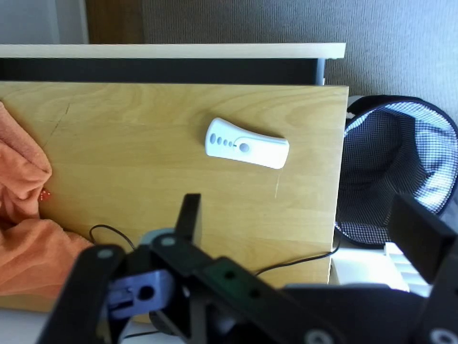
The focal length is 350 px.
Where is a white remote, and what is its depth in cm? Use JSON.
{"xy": [249, 145], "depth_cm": 54.0}
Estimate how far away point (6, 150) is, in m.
0.612
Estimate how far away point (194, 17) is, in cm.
124.0
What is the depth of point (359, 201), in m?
1.069
